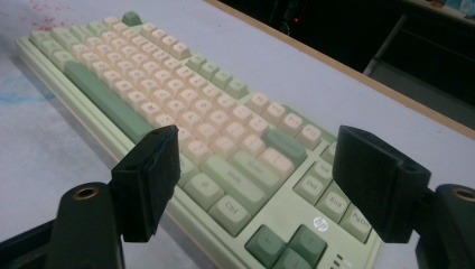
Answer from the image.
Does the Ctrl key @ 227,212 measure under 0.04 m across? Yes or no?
yes
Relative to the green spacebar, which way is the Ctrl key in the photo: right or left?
right
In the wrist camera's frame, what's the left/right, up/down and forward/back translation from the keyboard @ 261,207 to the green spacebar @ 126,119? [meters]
left: 0.10 m, up: 0.06 m, forward: 0.02 m
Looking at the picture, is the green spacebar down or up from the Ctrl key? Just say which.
up
